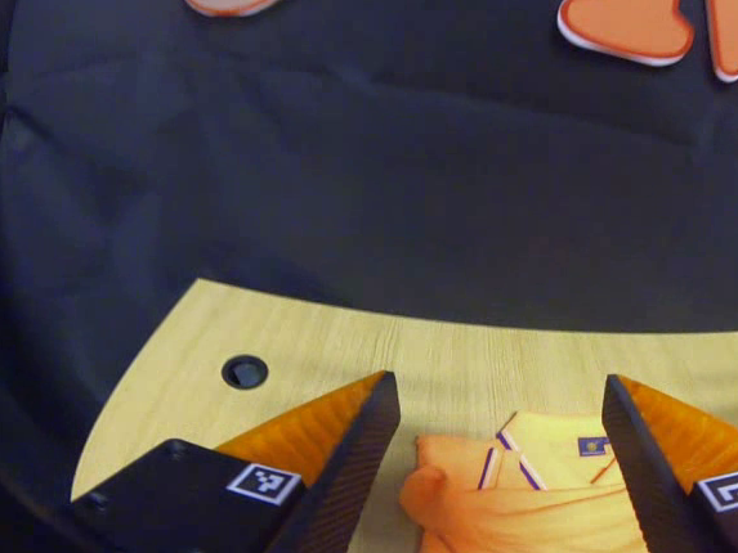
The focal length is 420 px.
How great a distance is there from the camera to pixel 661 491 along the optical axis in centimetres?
6.7

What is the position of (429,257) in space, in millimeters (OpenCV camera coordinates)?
(62, -22, 418)

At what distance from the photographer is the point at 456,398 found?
0.441m

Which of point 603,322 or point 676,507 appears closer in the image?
point 676,507

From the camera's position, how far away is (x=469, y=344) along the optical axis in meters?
0.509

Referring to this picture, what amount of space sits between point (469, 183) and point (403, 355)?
0.853ft

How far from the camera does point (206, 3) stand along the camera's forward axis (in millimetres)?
283

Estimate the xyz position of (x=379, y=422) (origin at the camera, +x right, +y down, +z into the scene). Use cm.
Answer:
(0.0, 5.5, 13.1)

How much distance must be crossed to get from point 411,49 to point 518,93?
3.75 inches

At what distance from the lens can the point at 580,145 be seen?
300mm

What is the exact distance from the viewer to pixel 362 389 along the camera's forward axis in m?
0.138

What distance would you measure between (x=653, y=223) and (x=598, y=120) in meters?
0.144

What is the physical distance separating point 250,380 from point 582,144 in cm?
45.6

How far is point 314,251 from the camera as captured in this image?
44.7 cm

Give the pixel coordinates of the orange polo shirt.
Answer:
[533,547]

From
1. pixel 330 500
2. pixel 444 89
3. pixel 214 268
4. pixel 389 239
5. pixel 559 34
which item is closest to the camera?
pixel 330 500

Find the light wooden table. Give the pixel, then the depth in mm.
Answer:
(456, 358), 491 mm

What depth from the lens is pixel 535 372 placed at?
1.513ft

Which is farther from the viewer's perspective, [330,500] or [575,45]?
[575,45]
